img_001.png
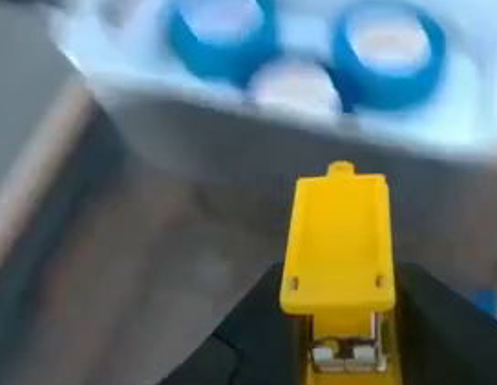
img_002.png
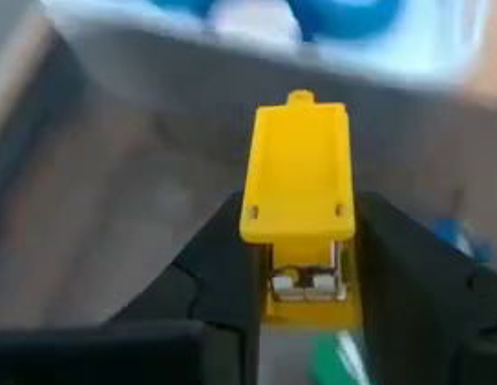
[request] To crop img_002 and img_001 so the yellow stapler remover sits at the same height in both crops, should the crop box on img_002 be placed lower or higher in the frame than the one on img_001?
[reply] Higher
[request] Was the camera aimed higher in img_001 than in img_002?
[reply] Yes
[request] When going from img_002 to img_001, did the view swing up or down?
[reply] Up
